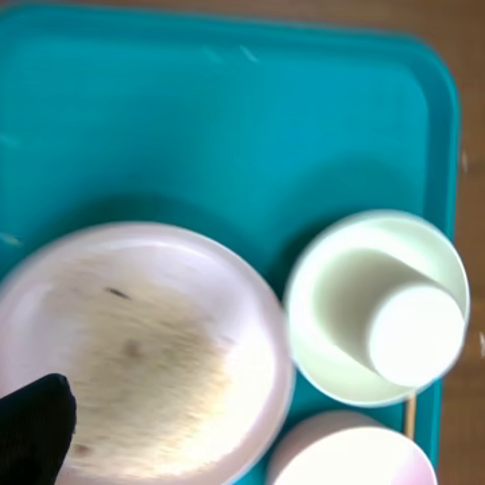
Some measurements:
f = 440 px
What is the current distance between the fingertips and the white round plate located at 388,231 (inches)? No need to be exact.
7in

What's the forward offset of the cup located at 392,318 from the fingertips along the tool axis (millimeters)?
114mm

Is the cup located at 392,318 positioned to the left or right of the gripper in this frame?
right

